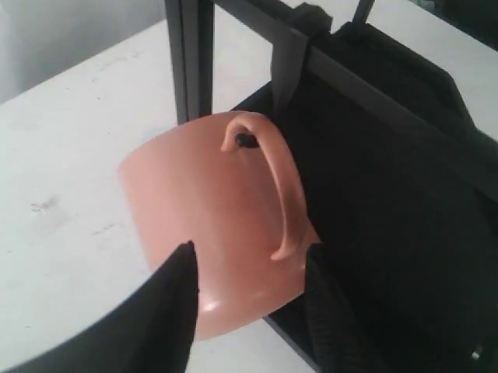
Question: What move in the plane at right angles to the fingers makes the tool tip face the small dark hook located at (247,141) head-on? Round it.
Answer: 0 inches left, 1 inch up

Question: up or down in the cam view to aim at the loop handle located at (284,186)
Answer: up

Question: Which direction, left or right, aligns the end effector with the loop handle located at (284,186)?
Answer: right

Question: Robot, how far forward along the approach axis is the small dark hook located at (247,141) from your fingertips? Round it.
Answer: about 2 inches

